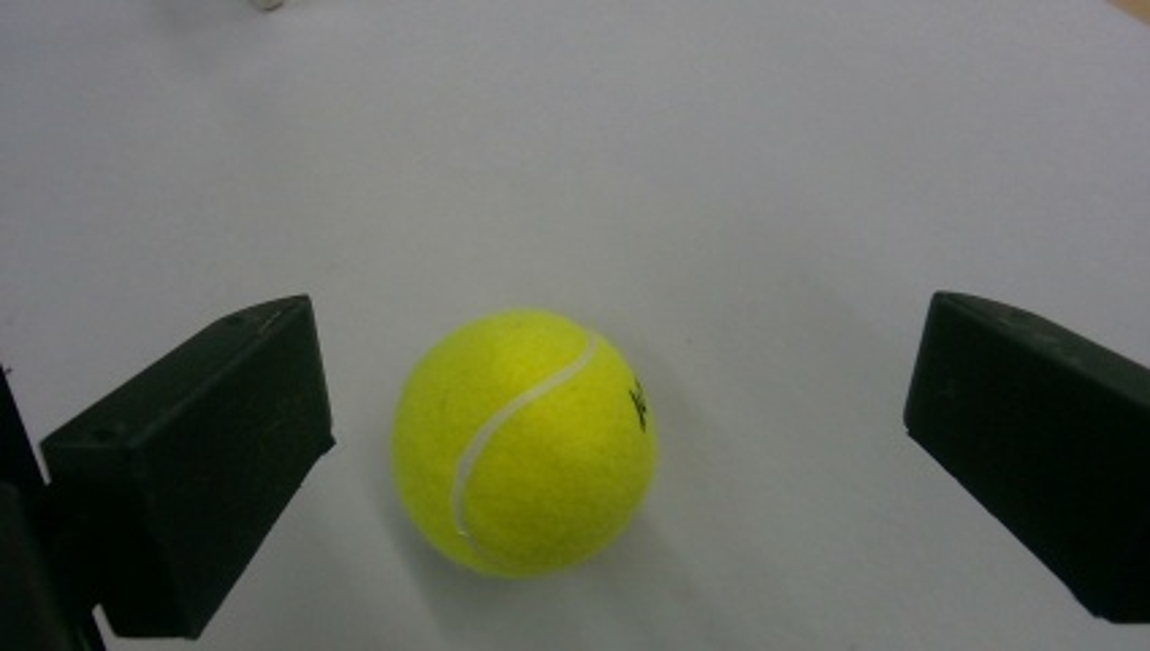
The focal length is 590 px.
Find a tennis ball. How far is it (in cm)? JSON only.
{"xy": [524, 427], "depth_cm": 12.3}
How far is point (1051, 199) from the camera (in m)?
0.238
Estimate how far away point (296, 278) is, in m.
0.210
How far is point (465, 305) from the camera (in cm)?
20.7
